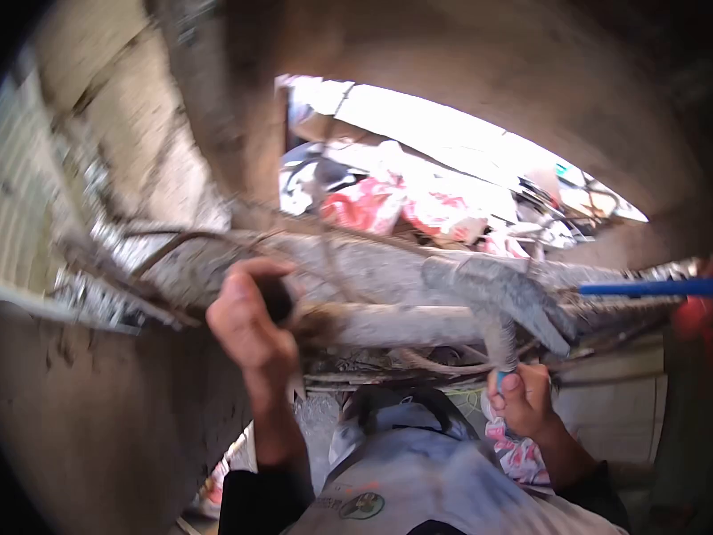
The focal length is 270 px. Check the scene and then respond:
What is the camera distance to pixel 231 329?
0.176 metres

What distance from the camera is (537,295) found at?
0.478ft

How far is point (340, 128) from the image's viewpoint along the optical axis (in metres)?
1.263

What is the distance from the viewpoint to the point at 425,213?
3.173ft

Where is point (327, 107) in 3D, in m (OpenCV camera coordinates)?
(-0.160, -0.801, 1.205)

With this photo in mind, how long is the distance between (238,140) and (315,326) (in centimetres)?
19.1

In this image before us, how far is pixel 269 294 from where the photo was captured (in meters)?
0.195

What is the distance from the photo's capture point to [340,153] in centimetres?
119.4

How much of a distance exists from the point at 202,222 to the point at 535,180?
1.911 metres

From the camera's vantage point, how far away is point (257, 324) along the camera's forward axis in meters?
0.173

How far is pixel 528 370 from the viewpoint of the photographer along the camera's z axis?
220mm

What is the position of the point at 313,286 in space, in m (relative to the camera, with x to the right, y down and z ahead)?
(-0.051, 0.022, 0.319)

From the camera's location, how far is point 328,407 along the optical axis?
61.16 inches

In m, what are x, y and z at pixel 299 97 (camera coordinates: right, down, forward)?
(-0.295, -0.823, 1.125)

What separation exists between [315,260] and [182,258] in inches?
6.97
